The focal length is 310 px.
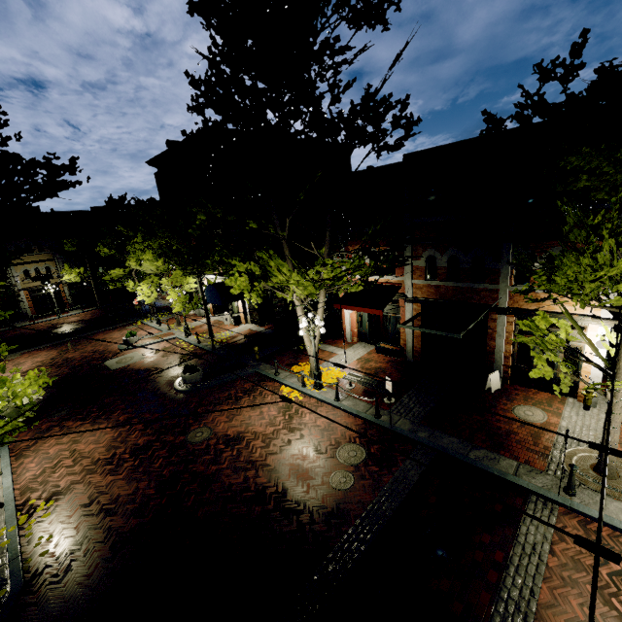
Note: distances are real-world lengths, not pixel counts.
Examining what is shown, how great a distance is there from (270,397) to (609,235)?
41.2ft

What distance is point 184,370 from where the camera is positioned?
16.2m

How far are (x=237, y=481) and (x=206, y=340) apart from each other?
13767 mm

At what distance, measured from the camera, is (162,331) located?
82.8 feet

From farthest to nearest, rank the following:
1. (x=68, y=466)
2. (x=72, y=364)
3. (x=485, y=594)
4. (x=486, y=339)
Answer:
(x=72, y=364)
(x=486, y=339)
(x=68, y=466)
(x=485, y=594)

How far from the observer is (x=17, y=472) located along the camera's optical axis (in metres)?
11.3

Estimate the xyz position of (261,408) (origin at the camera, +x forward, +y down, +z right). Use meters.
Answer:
(13.54, 4.25, -2.14)

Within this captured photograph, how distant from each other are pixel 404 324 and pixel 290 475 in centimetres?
736

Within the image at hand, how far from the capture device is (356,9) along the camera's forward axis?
977cm

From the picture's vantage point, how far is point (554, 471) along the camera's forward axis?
8.77m

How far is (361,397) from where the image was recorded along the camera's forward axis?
12266 mm

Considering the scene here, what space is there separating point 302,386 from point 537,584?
9.83 metres

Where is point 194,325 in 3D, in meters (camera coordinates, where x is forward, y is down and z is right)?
(26.17, 1.19, -9.77)

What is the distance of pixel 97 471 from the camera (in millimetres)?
10875

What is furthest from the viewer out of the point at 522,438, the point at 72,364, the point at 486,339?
the point at 72,364

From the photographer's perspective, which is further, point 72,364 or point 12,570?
point 72,364

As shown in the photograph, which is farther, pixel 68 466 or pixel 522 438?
pixel 68 466

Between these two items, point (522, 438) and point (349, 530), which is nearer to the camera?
point (349, 530)

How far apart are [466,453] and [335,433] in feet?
14.2

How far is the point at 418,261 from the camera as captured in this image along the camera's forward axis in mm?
14414

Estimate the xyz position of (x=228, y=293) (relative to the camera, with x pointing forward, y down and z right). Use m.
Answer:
(19.47, -1.06, -5.14)

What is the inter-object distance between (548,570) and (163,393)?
1559cm

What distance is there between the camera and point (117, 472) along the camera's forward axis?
10734 mm
